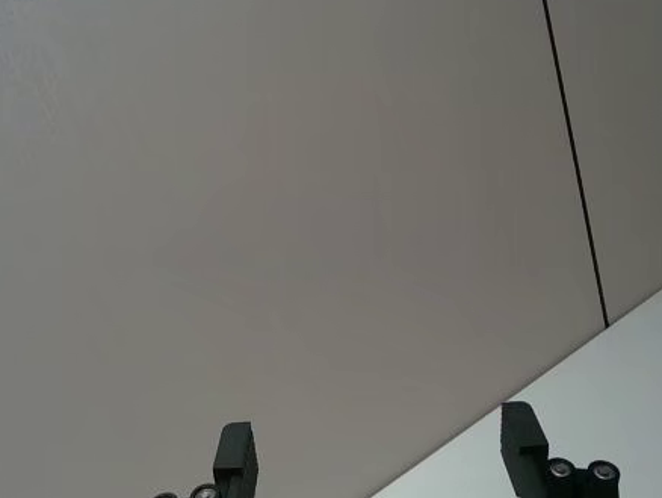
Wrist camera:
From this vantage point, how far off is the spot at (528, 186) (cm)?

43.4 cm

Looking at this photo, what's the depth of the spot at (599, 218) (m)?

0.477 m

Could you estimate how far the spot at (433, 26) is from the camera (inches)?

14.8 in

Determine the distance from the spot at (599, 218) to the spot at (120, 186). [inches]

14.5 in

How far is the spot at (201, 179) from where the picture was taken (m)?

0.320 m

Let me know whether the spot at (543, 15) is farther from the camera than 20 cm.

yes

